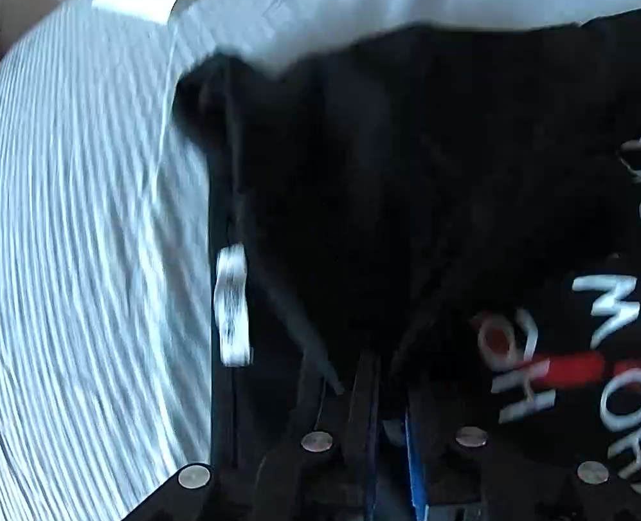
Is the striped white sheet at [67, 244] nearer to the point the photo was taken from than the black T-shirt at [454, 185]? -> No.
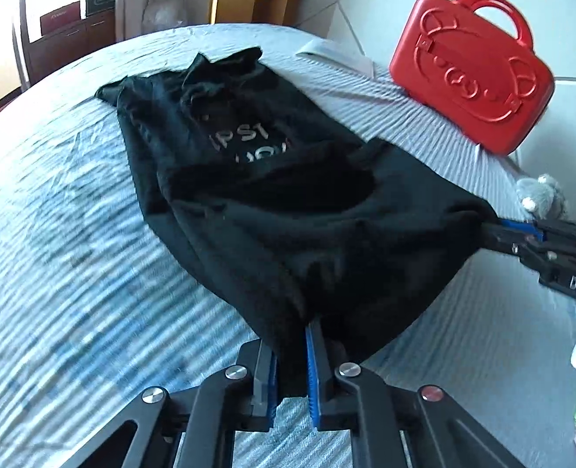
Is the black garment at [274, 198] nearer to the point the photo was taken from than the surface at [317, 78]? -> Yes.
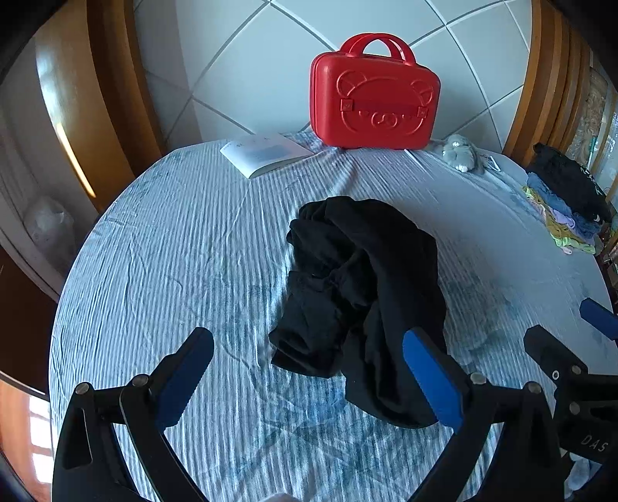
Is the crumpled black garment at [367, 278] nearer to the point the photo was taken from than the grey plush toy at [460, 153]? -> Yes.
